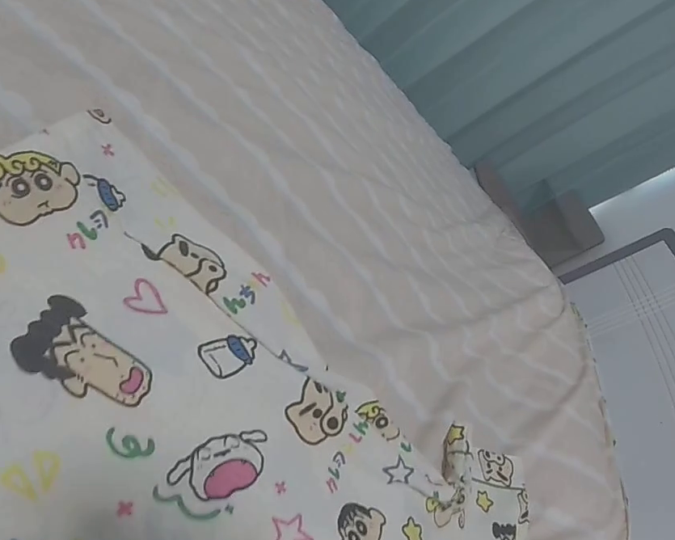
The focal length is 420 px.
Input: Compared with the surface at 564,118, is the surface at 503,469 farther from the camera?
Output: No
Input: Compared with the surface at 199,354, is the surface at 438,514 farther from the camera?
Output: Yes
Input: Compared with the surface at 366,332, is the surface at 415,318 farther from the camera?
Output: Yes
